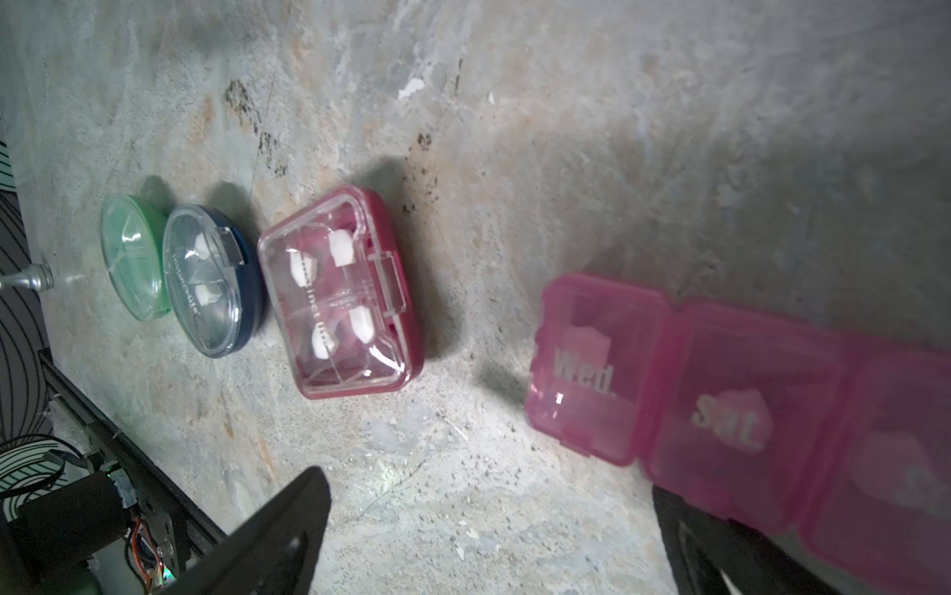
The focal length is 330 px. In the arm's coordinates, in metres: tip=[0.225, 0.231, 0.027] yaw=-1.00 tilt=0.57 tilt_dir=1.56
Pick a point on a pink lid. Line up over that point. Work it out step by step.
Pink lid: at (876, 525)
Going straight down, the gripper lands at: (517, 438)
Error right in the image ≈ 0.080 m
Error up in the image ≈ 0.017 m, ignoring height (the point only appears below the landing spot because of the viewpoint)
Image right, in the arm's axes = (cos(yaw), sin(yaw)) = (cos(-1.00), sin(-1.00)) = (0.540, -0.841)
Image up, in the arm's axes = (-sin(yaw), cos(yaw)) = (0.841, 0.540)
Move = error right × image right + error up × image up = 0.080 × (0.540, -0.841) + 0.017 × (0.841, 0.540) = (0.057, -0.058) m
New position = tip + move = (0.225, 0.231) + (0.057, -0.058) = (0.282, 0.173) m
Distance to move = √(0.057² + (-0.058)²) = 0.081 m
Already lined up (within 0.02 m)? 0.081 ≥ 0.02, so no
